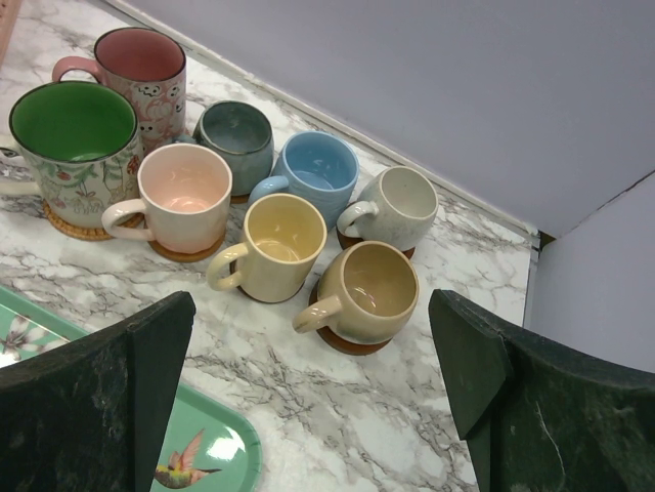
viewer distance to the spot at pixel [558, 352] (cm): 8.6
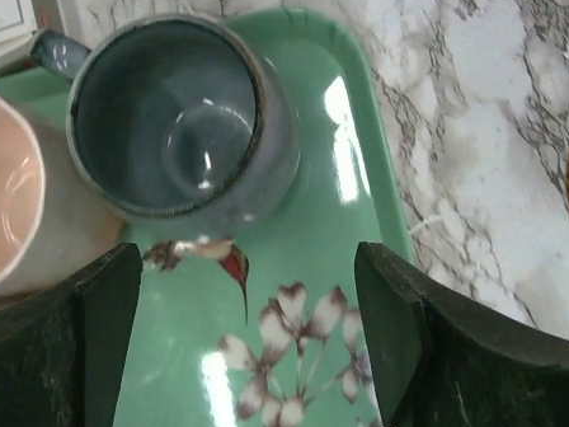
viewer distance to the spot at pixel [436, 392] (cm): 8.4
